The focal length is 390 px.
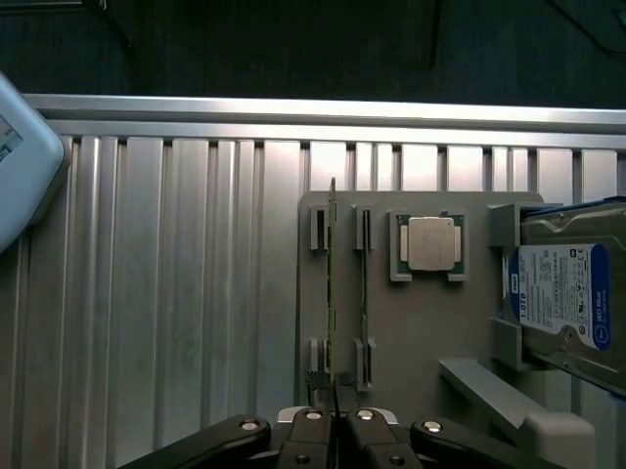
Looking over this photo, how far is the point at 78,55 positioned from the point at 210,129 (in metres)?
1.187

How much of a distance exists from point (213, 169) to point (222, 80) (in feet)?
3.285

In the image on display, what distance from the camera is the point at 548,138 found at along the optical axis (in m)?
0.335

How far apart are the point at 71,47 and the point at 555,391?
1497mm

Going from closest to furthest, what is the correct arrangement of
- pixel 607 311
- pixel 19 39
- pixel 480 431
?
1. pixel 607 311
2. pixel 480 431
3. pixel 19 39

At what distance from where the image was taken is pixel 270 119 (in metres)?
0.337

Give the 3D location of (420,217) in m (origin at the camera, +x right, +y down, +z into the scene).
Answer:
(0.091, -0.018, 0.324)

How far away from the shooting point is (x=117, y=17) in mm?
1216

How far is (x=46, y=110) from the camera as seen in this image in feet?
1.087

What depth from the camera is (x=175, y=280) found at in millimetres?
327

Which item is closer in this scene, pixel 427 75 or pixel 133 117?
pixel 133 117

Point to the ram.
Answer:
(333, 284)

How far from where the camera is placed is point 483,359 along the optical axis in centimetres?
32.2

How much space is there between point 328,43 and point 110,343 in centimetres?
118.1

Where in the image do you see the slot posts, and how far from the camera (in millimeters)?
[319, 227], 309 millimeters

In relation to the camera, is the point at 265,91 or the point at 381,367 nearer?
the point at 381,367

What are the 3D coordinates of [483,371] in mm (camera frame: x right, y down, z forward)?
(132, 103, 295)

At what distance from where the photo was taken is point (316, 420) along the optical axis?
0.105 m

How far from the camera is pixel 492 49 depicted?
1252 mm

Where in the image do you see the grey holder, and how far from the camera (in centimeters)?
[422, 331], 32.1 centimeters
